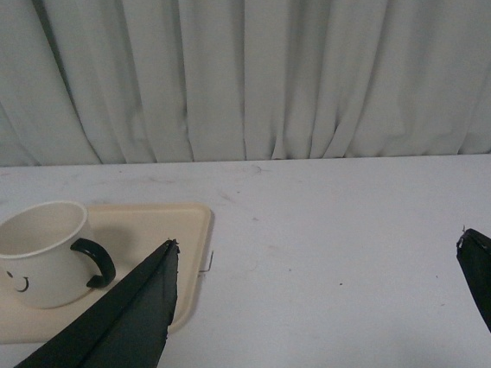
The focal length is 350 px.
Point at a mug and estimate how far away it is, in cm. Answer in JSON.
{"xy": [53, 259], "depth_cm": 34.9}
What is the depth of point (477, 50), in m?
0.541
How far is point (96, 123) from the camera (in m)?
0.598
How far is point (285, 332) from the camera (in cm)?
36.4
